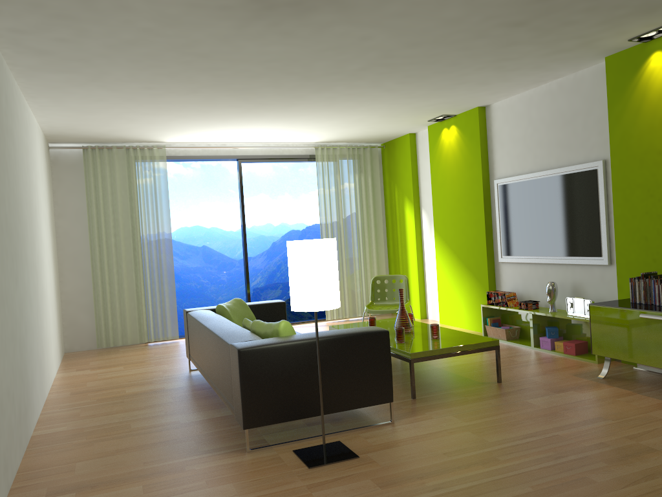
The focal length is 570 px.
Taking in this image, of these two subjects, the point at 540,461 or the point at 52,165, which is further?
the point at 52,165

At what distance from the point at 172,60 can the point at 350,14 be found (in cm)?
146

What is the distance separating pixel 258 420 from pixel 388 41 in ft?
9.08

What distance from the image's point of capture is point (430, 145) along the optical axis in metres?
7.59

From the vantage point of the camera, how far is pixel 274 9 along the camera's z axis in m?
3.44

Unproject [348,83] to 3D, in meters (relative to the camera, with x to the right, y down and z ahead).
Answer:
(0.16, -1.50, 5.24)

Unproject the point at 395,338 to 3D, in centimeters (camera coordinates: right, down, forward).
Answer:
(55, 77, 494)

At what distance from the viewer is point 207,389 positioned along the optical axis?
4983 mm

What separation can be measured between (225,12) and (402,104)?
10.3 ft

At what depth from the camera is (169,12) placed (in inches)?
134

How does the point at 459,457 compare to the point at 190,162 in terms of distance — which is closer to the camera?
the point at 459,457

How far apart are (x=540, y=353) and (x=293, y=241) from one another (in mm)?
3396

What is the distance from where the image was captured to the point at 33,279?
4.75m

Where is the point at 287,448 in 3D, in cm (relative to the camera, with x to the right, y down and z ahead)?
(-26, 120, 344)

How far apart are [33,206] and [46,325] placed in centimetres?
114

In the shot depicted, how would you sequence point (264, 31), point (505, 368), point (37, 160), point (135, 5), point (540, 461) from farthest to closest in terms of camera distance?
point (37, 160) → point (505, 368) → point (264, 31) → point (135, 5) → point (540, 461)

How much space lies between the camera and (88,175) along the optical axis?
23.9ft

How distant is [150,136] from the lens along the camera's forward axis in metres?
7.13

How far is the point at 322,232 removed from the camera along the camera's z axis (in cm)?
844

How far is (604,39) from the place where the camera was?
4438 millimetres

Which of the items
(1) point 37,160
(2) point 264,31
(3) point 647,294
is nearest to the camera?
(2) point 264,31

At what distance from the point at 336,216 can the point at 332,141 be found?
43.1 inches
